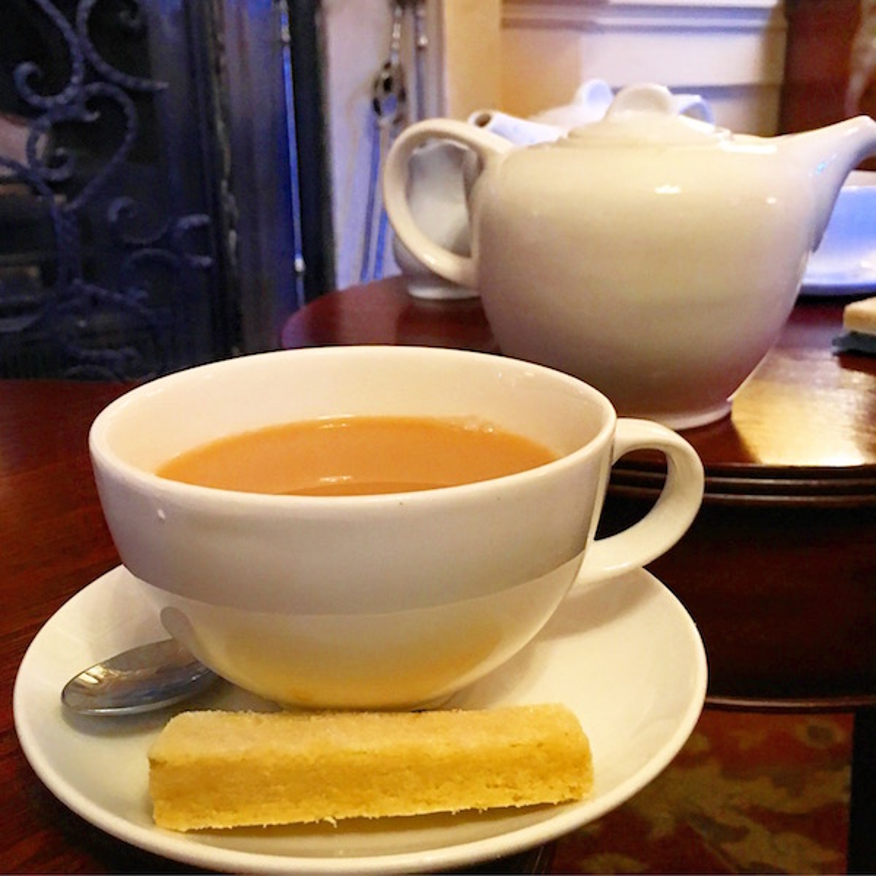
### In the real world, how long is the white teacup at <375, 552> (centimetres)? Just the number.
12.2

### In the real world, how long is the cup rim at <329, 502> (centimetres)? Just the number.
10.9

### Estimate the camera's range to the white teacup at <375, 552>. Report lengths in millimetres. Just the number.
302

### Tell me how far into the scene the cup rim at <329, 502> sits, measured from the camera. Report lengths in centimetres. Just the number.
29.7

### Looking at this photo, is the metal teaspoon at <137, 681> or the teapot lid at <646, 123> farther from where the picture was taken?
teapot lid

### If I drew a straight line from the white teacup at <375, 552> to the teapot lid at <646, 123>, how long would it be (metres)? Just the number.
0.258

